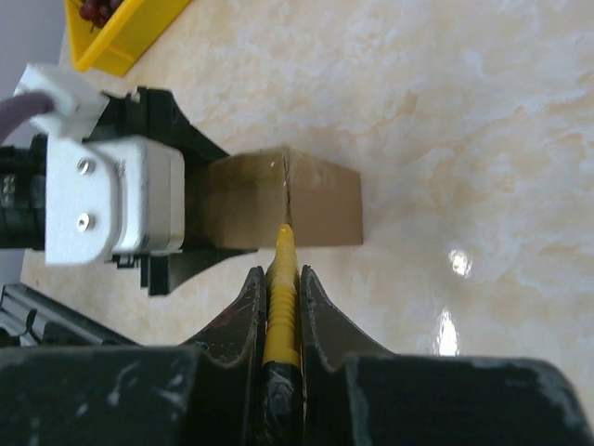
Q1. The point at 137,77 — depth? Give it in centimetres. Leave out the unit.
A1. 51.1

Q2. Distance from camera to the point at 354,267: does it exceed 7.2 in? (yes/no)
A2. Yes.

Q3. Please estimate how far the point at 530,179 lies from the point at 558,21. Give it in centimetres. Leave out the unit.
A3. 10.5

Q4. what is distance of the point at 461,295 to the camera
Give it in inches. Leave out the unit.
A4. 9.8

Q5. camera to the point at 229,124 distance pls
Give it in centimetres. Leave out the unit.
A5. 39.6

